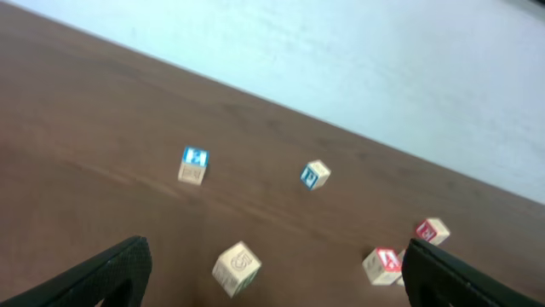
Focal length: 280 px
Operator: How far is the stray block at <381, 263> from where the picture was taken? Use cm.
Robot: 32.1 cm
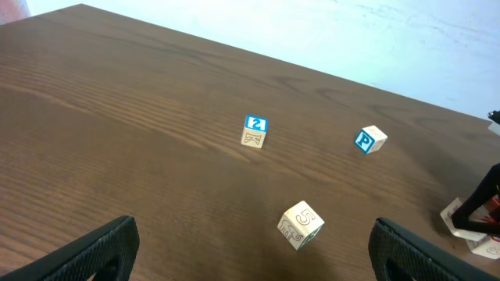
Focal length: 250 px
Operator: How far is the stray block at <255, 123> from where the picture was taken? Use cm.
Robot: 33.6 cm
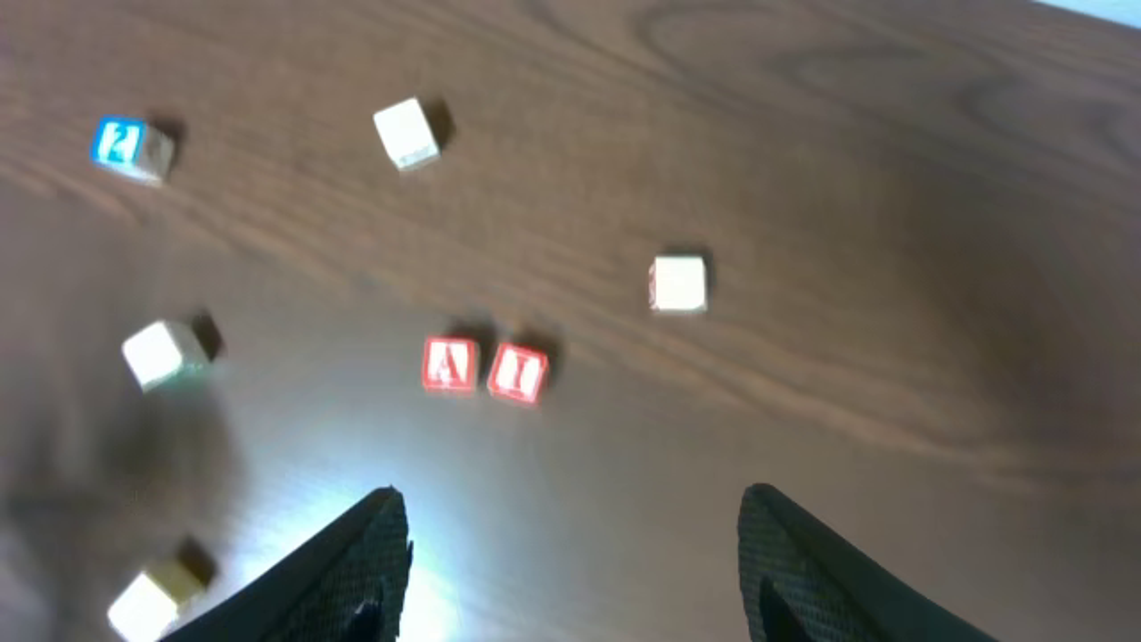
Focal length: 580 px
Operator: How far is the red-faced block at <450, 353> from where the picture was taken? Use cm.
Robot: 35.8 cm
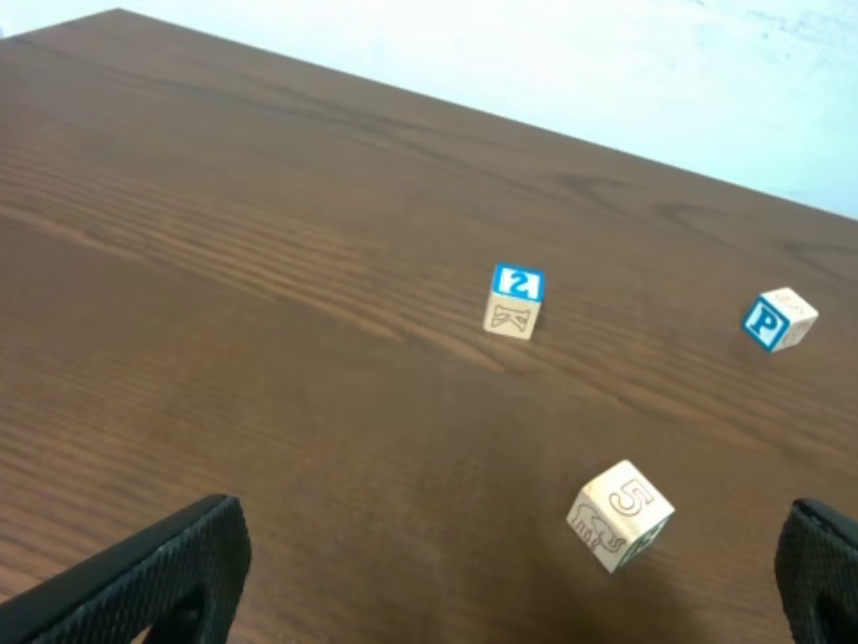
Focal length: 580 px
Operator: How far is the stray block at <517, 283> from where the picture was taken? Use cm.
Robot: 33.5 cm
